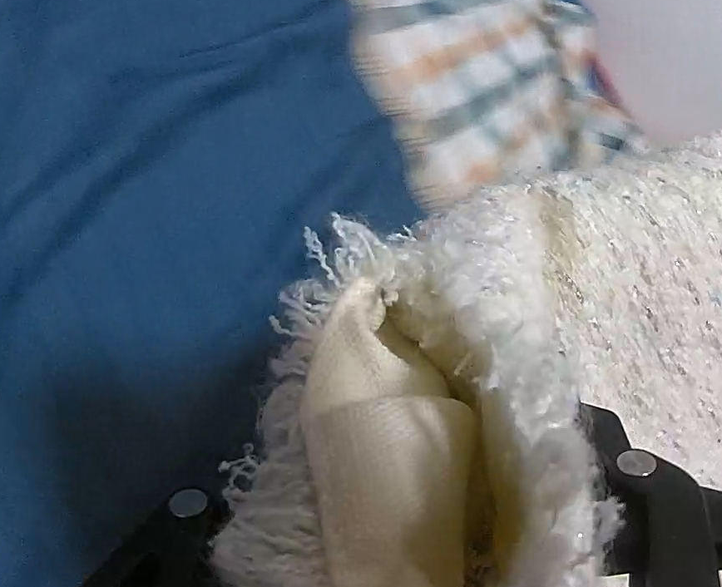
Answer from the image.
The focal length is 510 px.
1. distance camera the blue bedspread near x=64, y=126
8.8 inches
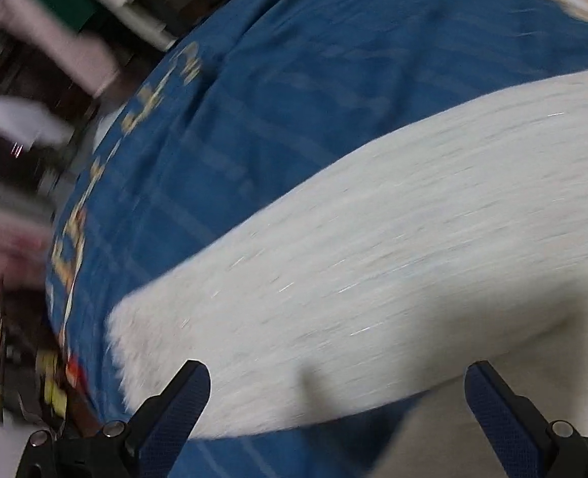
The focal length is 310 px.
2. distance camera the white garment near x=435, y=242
6.0 inches
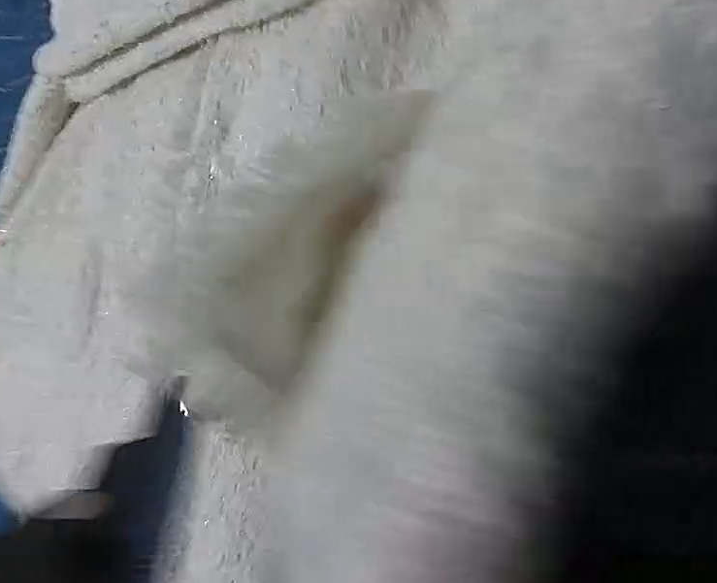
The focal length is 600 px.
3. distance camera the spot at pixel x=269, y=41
7.2 inches
